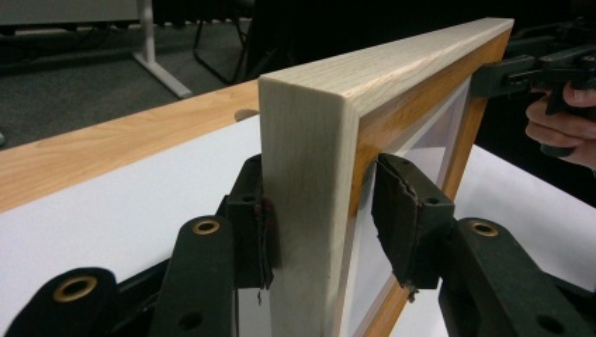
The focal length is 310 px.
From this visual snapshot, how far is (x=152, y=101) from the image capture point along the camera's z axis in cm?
144.4

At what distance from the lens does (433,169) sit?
0.199 meters

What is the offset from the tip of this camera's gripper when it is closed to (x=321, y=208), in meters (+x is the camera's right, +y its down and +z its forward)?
(-0.004, 0.002, -0.039)

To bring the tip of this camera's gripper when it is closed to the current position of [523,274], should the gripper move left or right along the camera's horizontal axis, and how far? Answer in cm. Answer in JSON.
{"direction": "right", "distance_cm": 3.1}

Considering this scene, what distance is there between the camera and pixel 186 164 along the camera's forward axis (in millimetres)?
315

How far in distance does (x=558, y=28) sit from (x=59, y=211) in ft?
1.404

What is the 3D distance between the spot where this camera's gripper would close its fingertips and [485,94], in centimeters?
18.3

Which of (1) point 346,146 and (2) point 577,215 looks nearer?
(1) point 346,146

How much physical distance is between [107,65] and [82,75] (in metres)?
0.153

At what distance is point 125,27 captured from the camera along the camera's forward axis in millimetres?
1905

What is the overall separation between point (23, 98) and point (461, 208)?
63.92 inches

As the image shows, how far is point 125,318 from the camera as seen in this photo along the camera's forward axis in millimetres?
59

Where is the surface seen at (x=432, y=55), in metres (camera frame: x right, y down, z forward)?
(0.045, -0.038, 0.101)

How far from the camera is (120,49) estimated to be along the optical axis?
1.734 metres

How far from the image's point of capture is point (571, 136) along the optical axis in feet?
0.856

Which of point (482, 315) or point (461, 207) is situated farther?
point (461, 207)

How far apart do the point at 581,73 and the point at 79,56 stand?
197.8 cm

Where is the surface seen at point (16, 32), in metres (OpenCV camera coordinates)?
(-1.416, -0.683, 1.527)

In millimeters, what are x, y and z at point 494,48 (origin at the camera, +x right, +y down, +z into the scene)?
(145, -89, 225)

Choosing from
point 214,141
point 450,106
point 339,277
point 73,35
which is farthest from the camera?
point 73,35

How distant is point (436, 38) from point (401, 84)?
9.7 cm

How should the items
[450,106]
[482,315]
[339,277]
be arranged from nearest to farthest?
1. [482,315]
2. [339,277]
3. [450,106]

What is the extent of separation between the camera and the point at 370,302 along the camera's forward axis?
15.9 centimetres

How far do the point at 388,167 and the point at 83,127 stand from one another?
4.715ft

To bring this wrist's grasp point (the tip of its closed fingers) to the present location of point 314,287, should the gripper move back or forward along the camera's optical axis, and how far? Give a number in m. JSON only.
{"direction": "back", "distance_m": 0.028}

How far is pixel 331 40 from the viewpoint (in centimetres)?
136.5

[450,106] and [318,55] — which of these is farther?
[318,55]
